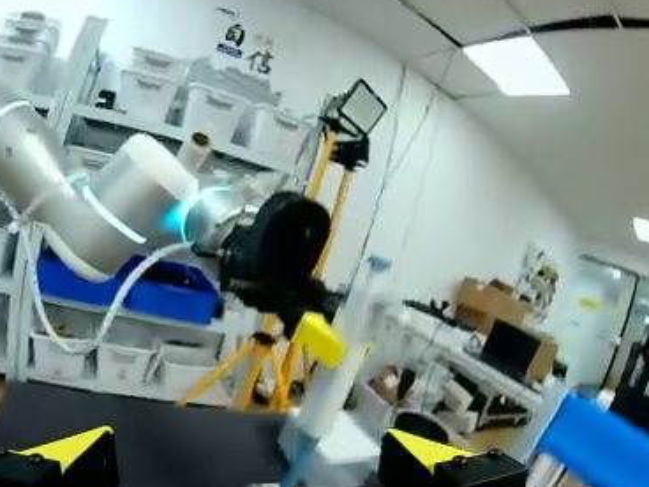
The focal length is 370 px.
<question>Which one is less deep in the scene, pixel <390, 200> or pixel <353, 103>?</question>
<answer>pixel <353, 103></answer>
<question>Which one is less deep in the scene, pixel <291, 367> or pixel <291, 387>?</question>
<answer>pixel <291, 367></answer>
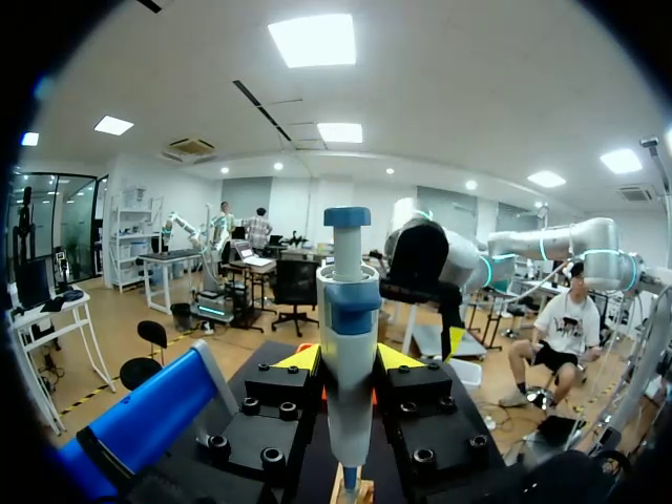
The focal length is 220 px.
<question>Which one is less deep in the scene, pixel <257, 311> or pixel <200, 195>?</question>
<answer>pixel <257, 311></answer>
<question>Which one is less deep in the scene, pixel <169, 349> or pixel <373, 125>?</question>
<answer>pixel <169, 349></answer>
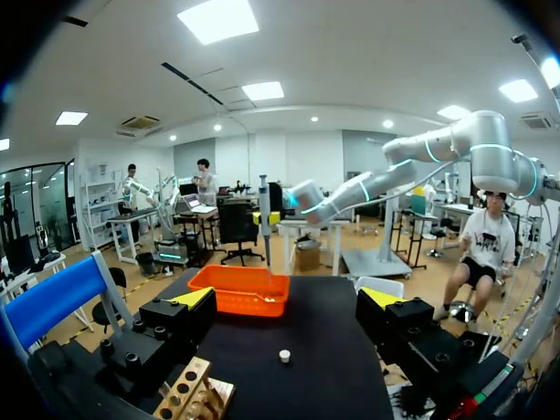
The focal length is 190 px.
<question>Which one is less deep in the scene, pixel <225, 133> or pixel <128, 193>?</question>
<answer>pixel <128, 193></answer>
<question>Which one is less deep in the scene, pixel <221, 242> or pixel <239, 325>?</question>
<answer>pixel <239, 325></answer>
